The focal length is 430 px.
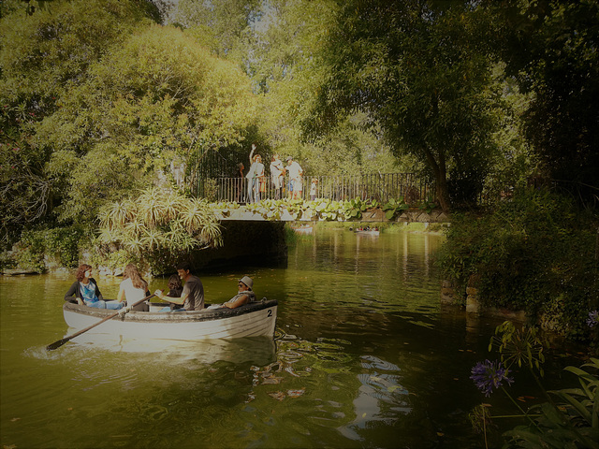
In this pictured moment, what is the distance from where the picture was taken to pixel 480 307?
448 inches

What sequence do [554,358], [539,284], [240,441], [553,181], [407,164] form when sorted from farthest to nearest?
[407,164], [553,181], [539,284], [554,358], [240,441]

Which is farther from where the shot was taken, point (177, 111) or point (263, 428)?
point (177, 111)

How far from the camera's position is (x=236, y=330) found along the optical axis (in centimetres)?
862

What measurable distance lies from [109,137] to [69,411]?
14.7m

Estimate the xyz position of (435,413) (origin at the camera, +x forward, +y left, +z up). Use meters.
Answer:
(5.89, -1.88, -2.61)

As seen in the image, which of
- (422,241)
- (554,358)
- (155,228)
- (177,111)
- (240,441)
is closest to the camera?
(240,441)

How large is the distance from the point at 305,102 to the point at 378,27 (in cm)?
360

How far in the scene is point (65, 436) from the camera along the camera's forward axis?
5.09 metres

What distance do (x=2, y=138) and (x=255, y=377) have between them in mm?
15524

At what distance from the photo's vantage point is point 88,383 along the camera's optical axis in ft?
21.9

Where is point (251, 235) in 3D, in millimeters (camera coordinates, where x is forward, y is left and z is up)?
(23859, 2689, -600)

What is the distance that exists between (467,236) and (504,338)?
9107 millimetres

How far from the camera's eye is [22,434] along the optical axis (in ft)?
16.8

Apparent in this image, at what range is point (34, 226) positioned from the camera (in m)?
18.2

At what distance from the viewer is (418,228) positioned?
5050cm

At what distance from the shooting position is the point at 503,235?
10992mm

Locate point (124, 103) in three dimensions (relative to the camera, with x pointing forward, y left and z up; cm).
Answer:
(1686, 692, 478)

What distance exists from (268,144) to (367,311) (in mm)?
16734

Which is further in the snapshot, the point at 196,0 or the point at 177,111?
the point at 196,0

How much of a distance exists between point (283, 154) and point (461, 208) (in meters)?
16.6

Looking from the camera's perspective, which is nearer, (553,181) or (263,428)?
(263,428)

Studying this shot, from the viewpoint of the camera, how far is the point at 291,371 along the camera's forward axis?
7359mm
